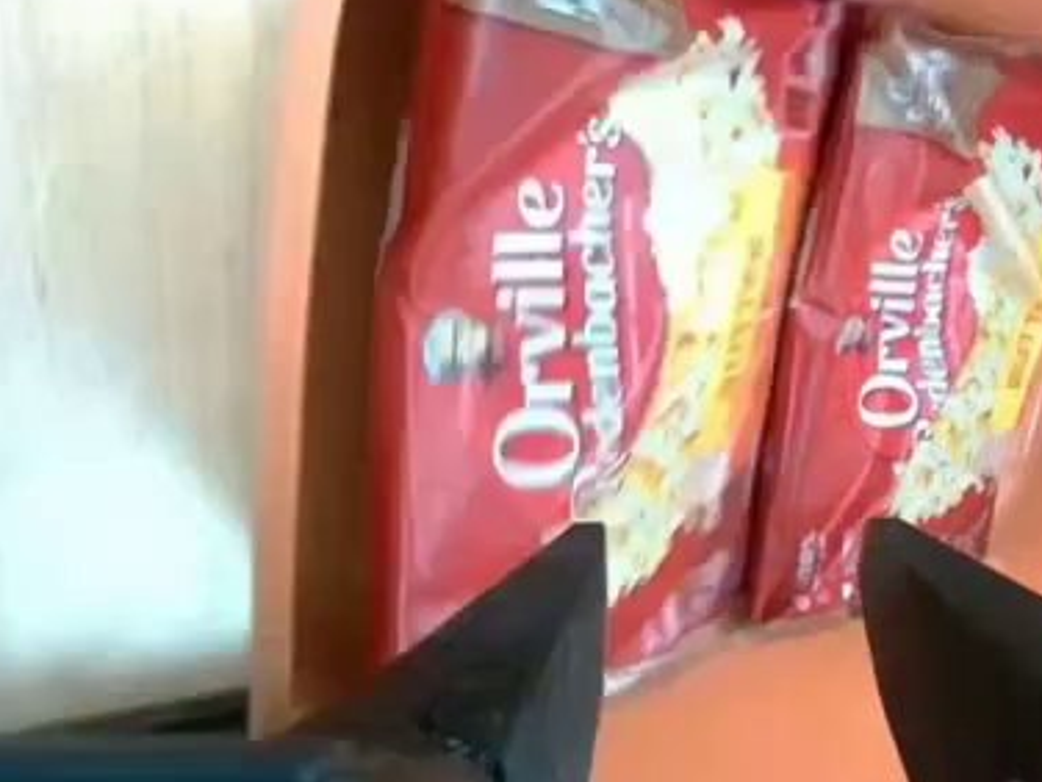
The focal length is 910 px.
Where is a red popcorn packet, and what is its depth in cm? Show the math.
Pixel: (963, 137)
Endpoints: (852, 598), (988, 43)
Size in pixels = sqrt((988 - 852)^2 + (598 - 43)^2) = 571 px
Actual size ≈ 14.7 cm
Depth = focal length * actual size / size in pixels = 910 * 14.7 / 571 = 23.4 cm
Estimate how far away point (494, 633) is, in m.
0.074
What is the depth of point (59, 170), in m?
0.147
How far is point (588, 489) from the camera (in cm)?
17.9
